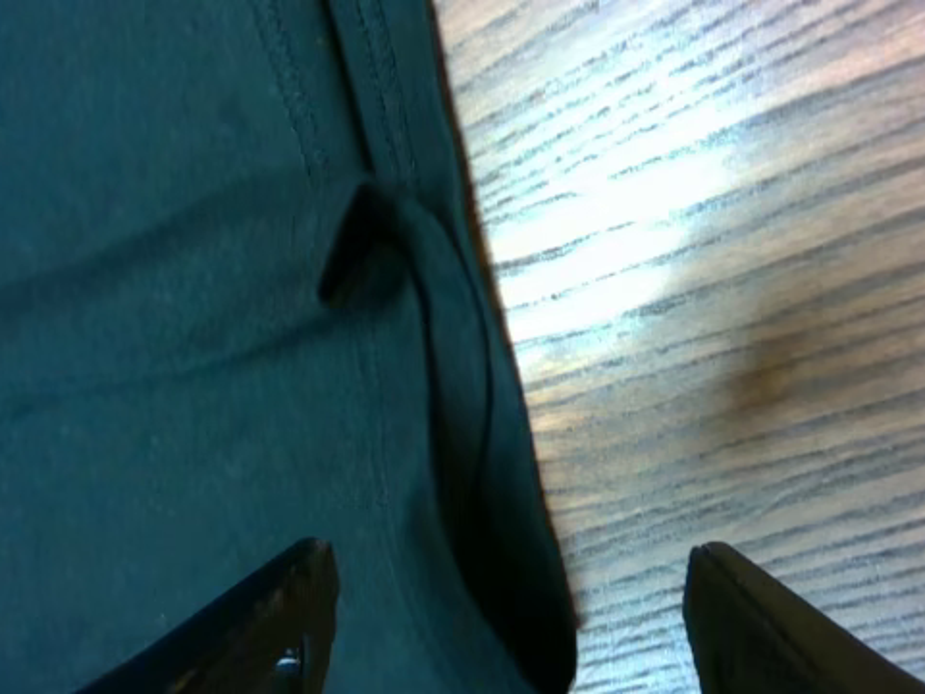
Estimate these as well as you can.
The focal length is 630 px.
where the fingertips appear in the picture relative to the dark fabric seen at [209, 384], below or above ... Below
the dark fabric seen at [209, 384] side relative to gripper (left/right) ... Left
